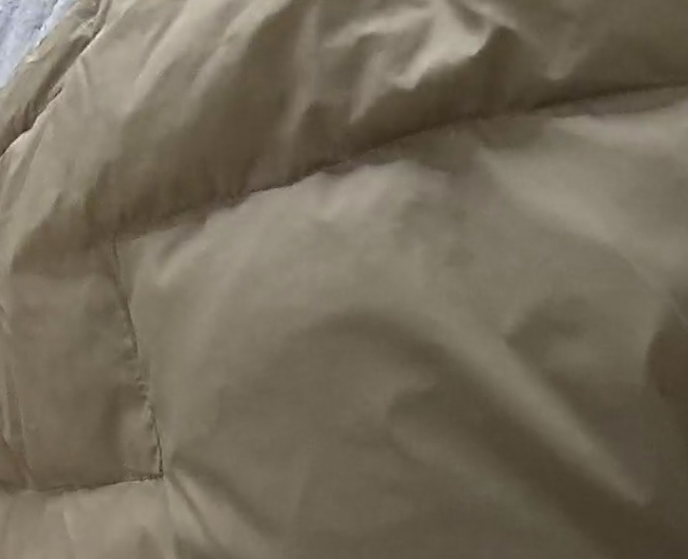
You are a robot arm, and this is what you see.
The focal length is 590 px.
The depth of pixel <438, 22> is 110mm.
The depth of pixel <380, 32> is 114mm.
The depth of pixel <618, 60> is 100mm.
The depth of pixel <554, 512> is 93mm.
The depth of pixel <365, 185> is 115mm.
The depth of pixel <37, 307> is 154mm.
